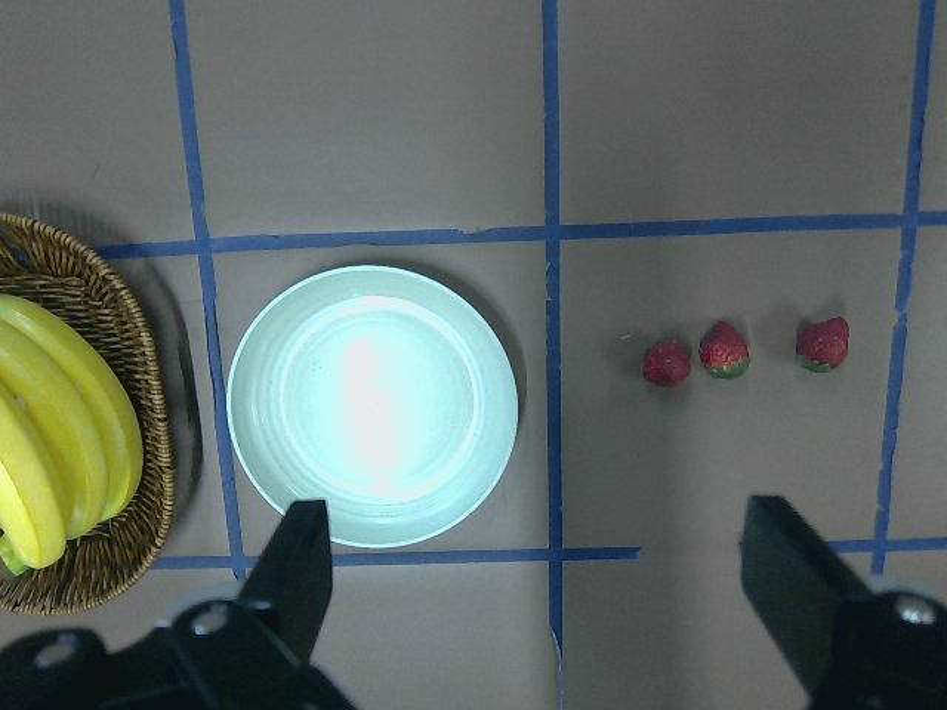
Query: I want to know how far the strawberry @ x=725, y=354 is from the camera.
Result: approximately 45.3 cm
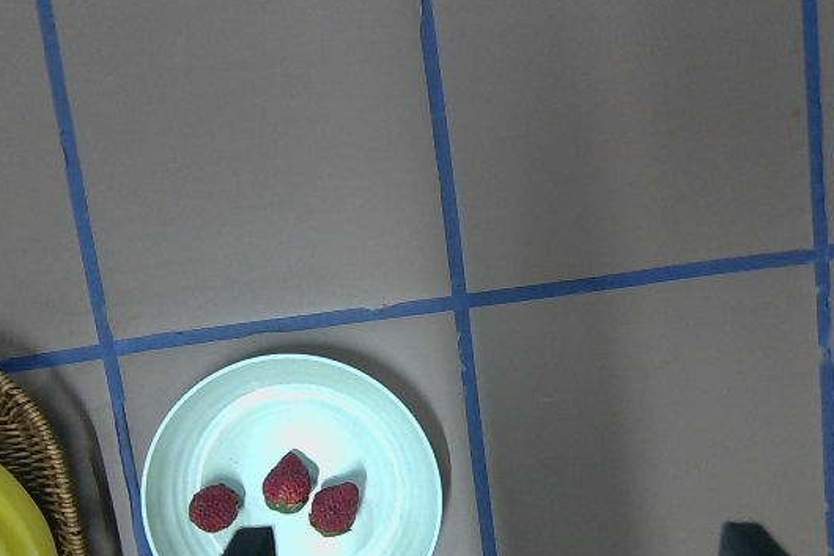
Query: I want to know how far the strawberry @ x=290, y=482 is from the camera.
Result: approximately 47.5 cm
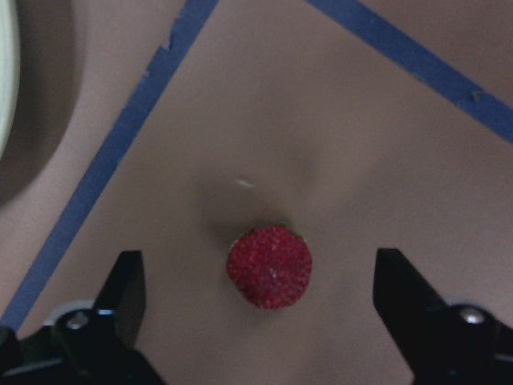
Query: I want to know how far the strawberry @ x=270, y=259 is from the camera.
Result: approximately 14.9 cm
